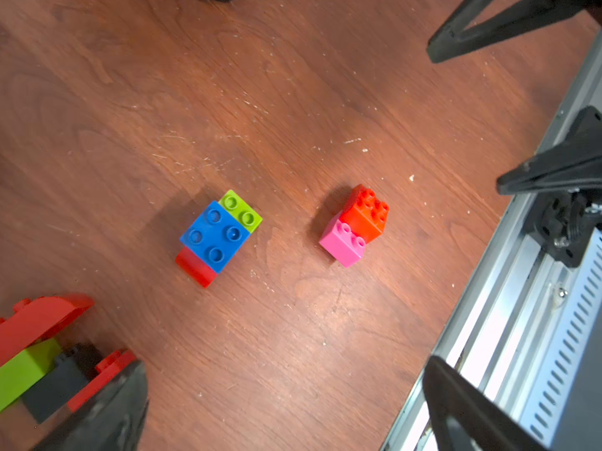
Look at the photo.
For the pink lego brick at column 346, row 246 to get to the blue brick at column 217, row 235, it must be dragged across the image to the left.
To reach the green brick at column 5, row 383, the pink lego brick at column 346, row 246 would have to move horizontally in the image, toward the left.
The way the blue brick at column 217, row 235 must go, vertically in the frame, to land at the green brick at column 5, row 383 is down.
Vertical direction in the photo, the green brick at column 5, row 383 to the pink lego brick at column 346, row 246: up.
